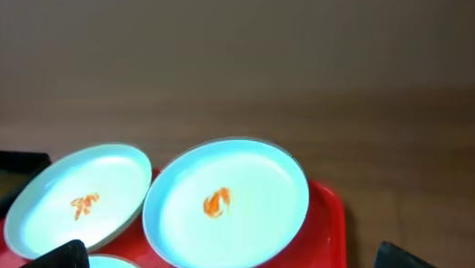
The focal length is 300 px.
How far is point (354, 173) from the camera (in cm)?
38.1
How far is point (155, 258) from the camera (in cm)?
31.1
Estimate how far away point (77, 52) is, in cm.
68.9
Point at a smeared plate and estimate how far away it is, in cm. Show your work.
Pixel: (218, 244)
Edge pixels: (143, 207), (307, 207)
Span in pixels = 307 - 143 = 164 px
True span ≈ 18.1 cm
Distance = focal length × true span / span in pixels = 300 × 18.1 / 164 = 33.1 cm
